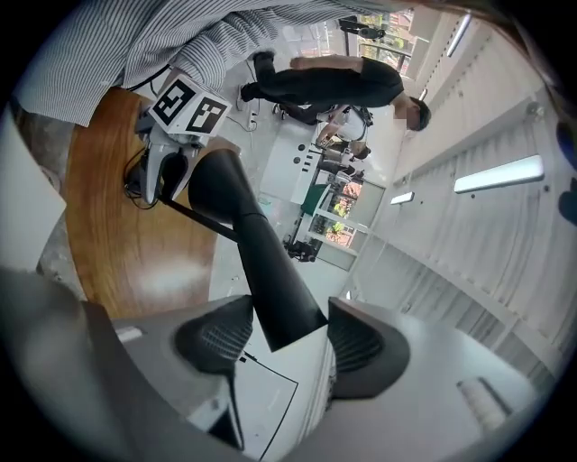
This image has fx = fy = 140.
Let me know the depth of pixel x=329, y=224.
17 ft
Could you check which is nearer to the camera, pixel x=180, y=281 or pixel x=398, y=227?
pixel x=180, y=281
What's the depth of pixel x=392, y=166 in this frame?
14 ft
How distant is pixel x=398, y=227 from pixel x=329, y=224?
9 ft
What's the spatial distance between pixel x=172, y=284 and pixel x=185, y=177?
2 ft
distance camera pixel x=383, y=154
14 ft
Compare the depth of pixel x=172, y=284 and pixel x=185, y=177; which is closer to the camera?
pixel x=185, y=177
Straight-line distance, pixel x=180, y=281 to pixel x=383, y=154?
21 ft
